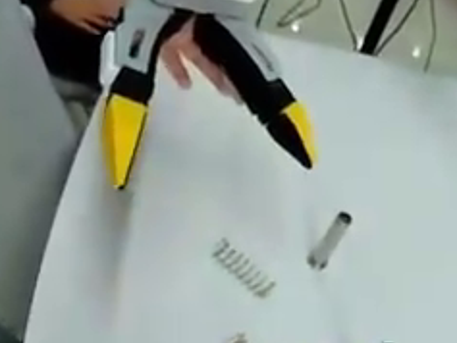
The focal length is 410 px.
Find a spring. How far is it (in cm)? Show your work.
Pixel: (232, 261)
Edges: (216, 246), (269, 292)
Apparent size = sqrt((269 - 216)^2 + (292 - 246)^2) = 70 px
True size ≈ 5.3 cm
Depth = focal length * true size / apparent size = 410 * 5.3 / 70 = 31.0 cm
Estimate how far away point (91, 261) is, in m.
0.267
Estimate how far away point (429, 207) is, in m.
0.410
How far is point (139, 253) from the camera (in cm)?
28.4
